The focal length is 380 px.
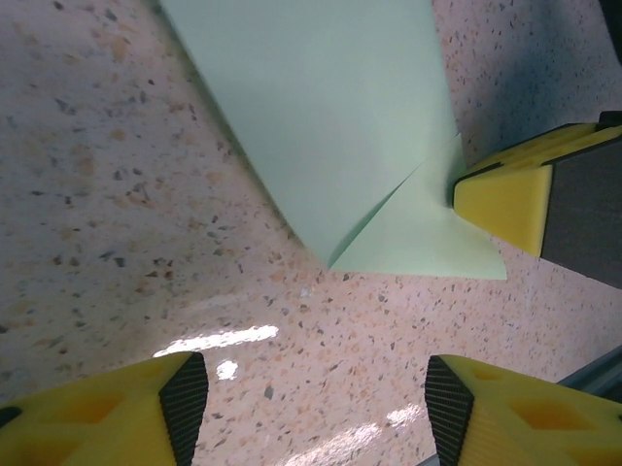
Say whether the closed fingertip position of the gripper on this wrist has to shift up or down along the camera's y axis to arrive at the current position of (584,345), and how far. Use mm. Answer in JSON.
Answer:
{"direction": "down", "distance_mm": 64}

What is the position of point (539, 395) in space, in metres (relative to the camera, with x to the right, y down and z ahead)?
(0.042, 0.030, 0.068)

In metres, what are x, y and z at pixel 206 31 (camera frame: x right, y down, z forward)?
(-0.028, -0.054, 0.101)

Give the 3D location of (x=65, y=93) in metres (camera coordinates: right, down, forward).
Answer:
(-0.055, -0.031, 0.084)

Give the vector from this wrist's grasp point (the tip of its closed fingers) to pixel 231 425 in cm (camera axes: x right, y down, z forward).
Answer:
(-2.7, 2.9, 2.9)

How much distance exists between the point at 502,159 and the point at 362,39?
0.284 feet

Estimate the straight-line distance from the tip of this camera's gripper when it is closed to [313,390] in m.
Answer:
0.055

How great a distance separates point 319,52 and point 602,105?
0.263 m

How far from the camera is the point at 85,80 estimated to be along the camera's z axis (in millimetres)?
86

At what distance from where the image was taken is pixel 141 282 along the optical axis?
0.327ft

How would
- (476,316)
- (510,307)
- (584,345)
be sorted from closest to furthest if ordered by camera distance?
1. (476,316)
2. (510,307)
3. (584,345)

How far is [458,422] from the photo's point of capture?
7.3cm

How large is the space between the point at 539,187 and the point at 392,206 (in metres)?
0.054

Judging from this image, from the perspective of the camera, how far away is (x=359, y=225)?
0.472 feet

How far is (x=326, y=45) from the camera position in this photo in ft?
0.406

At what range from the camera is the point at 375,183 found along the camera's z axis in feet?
0.478

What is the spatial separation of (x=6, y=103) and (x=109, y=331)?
2.24 inches

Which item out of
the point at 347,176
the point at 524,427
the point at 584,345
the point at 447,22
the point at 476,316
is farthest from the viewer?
the point at 584,345

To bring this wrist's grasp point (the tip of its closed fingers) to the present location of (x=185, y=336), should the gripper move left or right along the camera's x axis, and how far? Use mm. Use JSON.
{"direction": "left", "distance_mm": 38}

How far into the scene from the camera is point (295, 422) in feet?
0.455

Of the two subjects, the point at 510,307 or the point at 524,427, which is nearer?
the point at 524,427

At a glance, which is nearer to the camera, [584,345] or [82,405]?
[82,405]

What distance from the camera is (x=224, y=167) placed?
109 mm

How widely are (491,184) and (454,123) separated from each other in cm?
3.6

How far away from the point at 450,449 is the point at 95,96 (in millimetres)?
111

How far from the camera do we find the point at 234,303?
0.117 m

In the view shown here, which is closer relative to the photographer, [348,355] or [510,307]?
[348,355]
